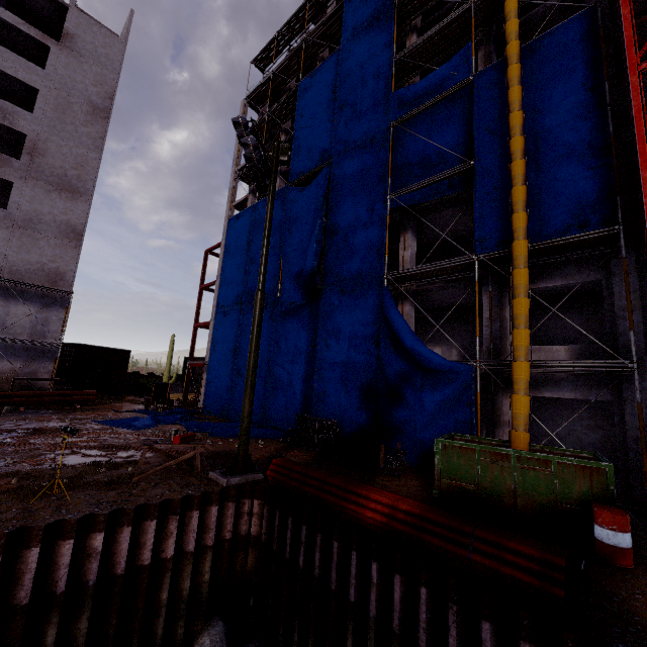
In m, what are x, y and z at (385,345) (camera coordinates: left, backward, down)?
(-2.72, -14.15, 0.95)

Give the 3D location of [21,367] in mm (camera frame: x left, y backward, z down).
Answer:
(21688, -23250, 3161)

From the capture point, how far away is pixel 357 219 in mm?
16703

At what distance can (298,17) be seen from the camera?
86.6 ft

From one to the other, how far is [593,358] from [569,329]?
4.49m

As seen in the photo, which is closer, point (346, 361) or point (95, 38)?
point (346, 361)

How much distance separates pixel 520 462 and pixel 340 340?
9.48 metres

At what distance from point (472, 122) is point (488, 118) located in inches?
45.6

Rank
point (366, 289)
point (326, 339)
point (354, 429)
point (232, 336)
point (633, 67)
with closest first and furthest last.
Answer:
point (633, 67)
point (354, 429)
point (366, 289)
point (326, 339)
point (232, 336)

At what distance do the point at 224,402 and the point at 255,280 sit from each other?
877 cm

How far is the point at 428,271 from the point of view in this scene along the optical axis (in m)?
14.1

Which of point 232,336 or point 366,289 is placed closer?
point 366,289

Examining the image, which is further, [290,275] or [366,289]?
[290,275]

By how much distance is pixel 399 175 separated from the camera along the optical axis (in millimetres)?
15828

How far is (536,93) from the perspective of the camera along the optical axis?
38.1 ft

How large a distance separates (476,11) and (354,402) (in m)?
18.6

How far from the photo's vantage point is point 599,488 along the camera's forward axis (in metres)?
6.93

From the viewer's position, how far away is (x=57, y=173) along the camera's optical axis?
83.9ft

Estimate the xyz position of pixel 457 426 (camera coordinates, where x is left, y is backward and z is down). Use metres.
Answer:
(-4.70, -11.35, 3.60)

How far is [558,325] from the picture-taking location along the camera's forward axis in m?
14.8

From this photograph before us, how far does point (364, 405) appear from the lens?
47.0ft

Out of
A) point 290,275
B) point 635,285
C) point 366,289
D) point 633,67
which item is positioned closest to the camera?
point 633,67

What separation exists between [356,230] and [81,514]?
582 inches
